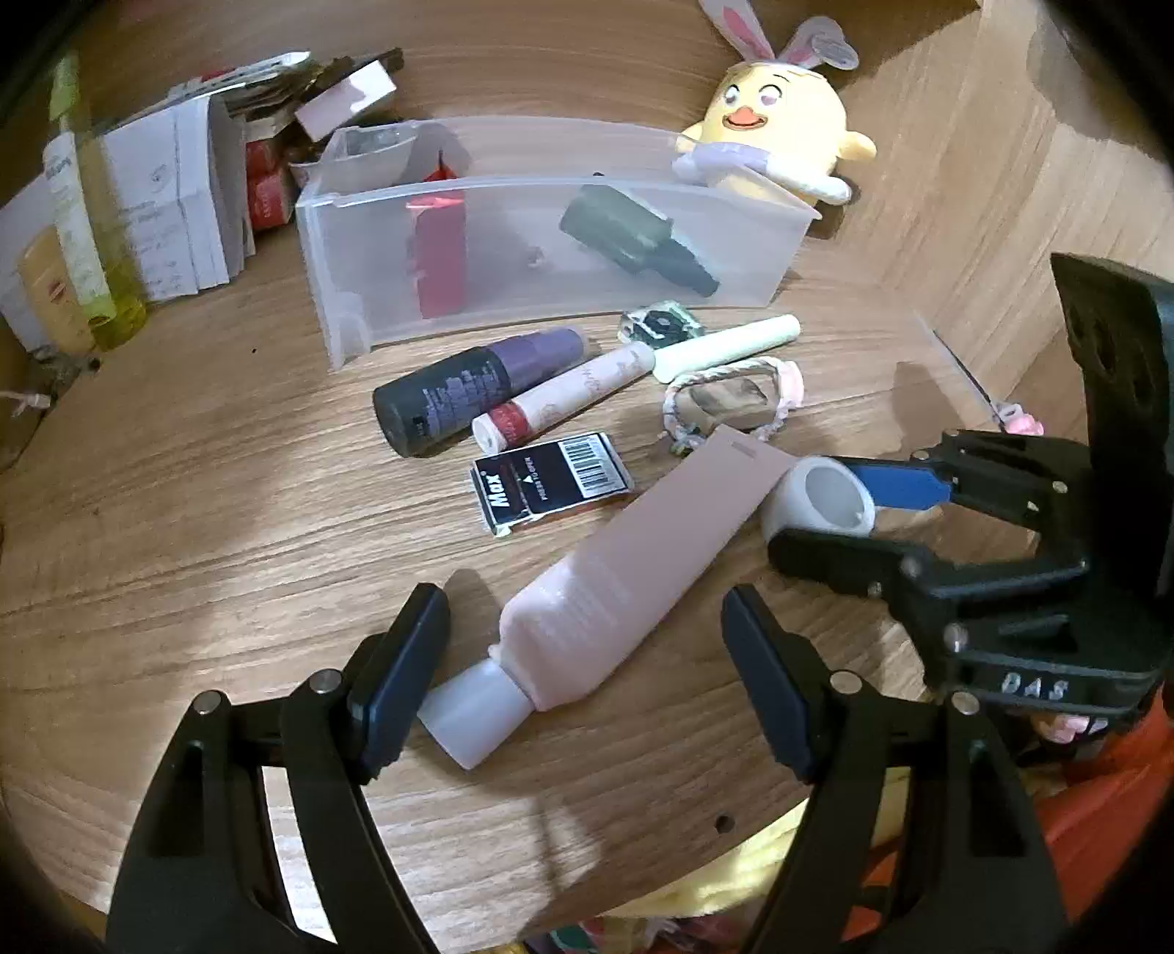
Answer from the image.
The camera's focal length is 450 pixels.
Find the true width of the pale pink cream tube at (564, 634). roughly 0.030 meters
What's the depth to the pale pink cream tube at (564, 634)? roughly 0.107 meters
